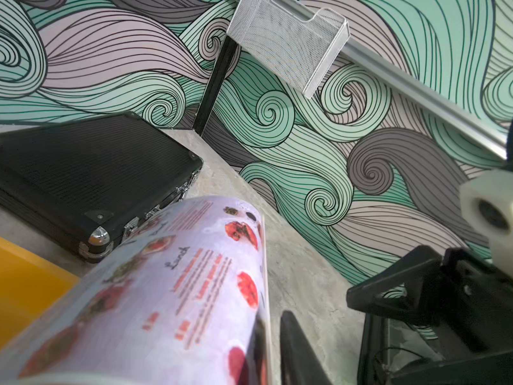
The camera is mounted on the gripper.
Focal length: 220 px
How far in front of the end effector tip, along its axis, is the yellow plastic tray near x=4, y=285 in mm?
Answer: 91 mm
How far apart sideways are the gripper tips and the yellow plastic tray, and in what direction in mm?
Answer: left by 246 mm
